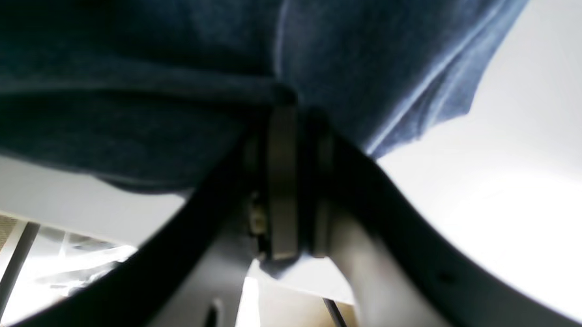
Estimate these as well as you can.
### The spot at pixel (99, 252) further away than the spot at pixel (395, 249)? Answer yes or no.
yes

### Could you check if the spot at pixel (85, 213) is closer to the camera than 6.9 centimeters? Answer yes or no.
no

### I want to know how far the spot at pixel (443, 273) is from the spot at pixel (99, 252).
80.1 centimeters

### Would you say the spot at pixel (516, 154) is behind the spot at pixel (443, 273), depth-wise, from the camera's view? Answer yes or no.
yes

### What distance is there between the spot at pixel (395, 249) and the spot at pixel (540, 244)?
23.0 centimeters

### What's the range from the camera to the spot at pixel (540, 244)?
23.7 centimeters

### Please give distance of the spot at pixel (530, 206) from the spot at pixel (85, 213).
23.0 centimeters

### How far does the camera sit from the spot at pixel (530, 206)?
20.8 centimeters

